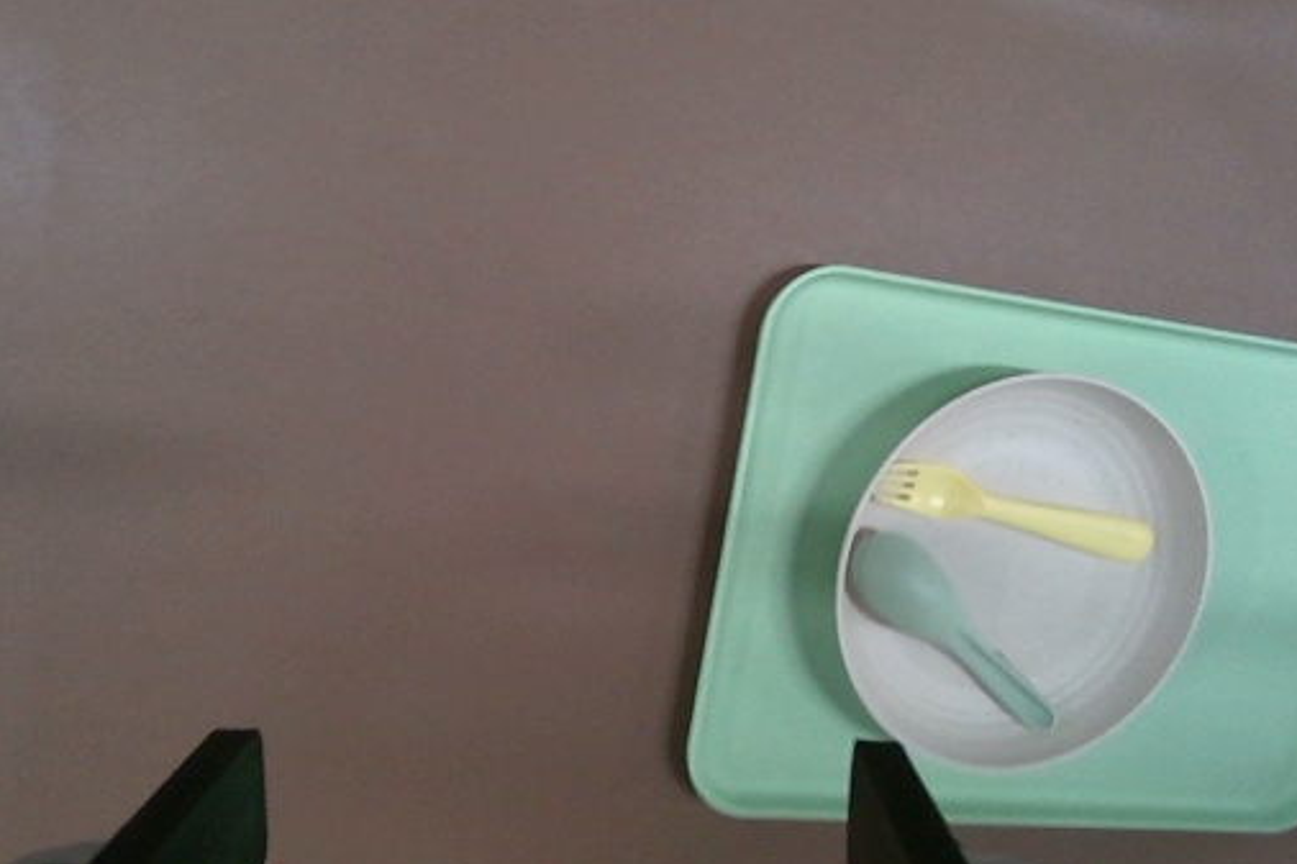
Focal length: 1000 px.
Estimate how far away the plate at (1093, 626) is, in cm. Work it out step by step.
Actual span ≈ 19.5 cm
Edges: (1024, 375), (1024, 765)
Apparent span = 765 - 375 = 390 px
Depth = focal length · actual span / apparent span = 1000 · 19.5 / 390 = 50.0 cm
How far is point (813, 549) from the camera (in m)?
0.472
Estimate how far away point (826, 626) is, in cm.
48.0
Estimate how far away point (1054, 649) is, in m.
0.499
